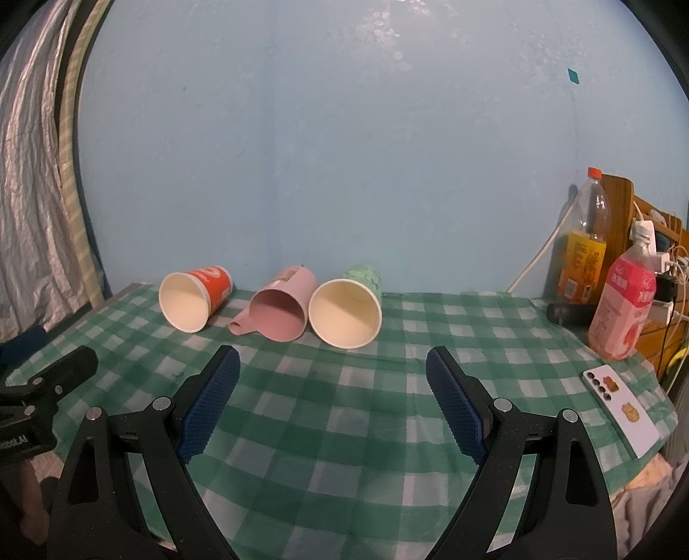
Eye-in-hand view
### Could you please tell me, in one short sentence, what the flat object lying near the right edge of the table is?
It is a light-coloured smartphone lying face down.

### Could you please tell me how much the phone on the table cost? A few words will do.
Can't tell from the photo.

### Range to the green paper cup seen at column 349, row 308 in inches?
15.1

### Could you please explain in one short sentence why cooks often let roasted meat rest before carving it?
Resting helps the meat keep more of its juices when it is cut.

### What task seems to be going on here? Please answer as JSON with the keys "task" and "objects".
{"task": "probably picking up or setting upright cups that are lying on their sides", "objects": ["cups", "gripper"]}

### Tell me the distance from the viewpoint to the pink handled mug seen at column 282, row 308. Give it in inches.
14.1

